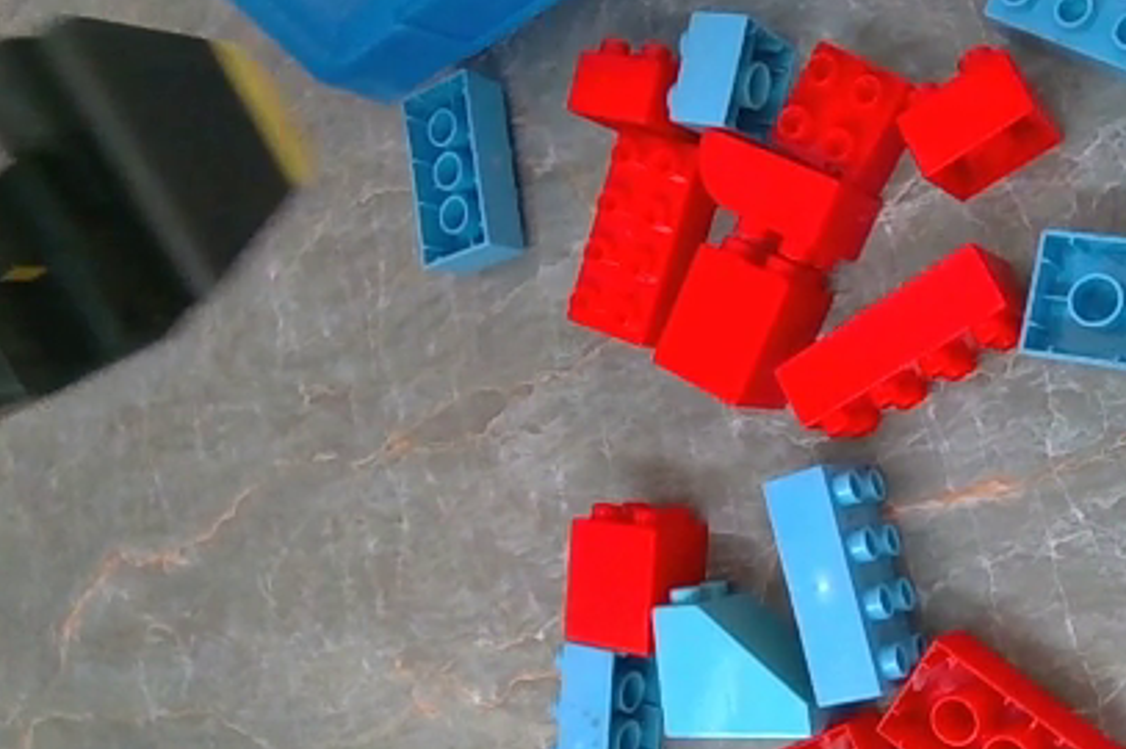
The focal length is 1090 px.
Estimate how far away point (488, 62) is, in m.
0.397
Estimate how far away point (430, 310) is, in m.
0.412
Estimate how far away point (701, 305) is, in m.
0.313
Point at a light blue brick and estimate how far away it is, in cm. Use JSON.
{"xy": [853, 595], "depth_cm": 28.8}
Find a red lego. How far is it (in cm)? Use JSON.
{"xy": [969, 719], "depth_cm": 29.0}
